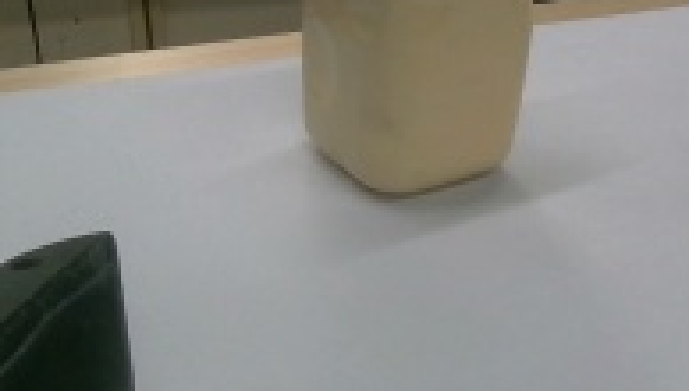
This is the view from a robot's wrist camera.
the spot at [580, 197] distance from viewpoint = 34.8 cm
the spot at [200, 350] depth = 25.8 cm
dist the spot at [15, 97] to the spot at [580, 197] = 29.6 cm
